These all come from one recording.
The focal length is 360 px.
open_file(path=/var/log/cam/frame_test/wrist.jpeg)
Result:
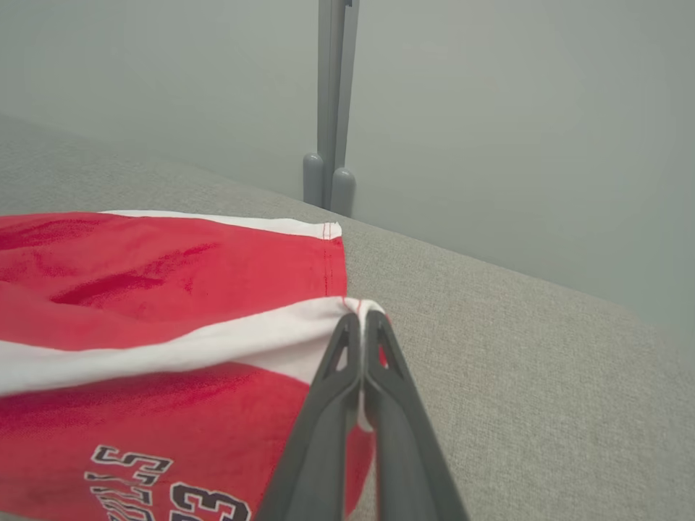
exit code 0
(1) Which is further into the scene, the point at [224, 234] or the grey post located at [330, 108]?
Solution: The grey post located at [330, 108] is the farther one.
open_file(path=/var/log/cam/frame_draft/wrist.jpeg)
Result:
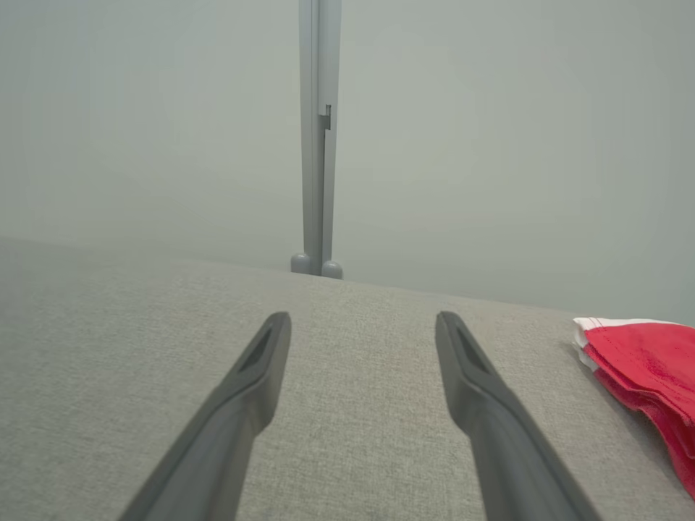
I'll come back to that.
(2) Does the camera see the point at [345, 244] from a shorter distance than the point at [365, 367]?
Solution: no
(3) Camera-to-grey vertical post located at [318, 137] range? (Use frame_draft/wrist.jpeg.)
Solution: 24.3 inches.
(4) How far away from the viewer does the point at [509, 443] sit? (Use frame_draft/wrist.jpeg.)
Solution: The depth is 2.5 inches.
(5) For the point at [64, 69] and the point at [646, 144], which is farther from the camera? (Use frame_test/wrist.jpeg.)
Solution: I'd go with the point at [64, 69].
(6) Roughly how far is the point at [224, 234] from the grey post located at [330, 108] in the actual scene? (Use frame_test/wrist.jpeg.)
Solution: roughly 15.1 inches
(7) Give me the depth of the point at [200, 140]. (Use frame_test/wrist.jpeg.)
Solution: It's 29.3 inches away.
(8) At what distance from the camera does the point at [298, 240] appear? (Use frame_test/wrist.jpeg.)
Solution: The depth is 12.4 inches.
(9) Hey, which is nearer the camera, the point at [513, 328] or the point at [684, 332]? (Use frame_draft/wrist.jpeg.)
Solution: The point at [684, 332] is the nearer one.
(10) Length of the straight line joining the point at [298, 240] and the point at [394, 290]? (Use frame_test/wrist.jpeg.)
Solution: It comes to 3.7 inches.
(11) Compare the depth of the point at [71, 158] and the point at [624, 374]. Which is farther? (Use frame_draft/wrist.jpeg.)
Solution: The more distant is the point at [71, 158].
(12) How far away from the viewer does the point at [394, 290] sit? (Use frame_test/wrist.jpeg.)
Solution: Its depth is about 11.3 inches.
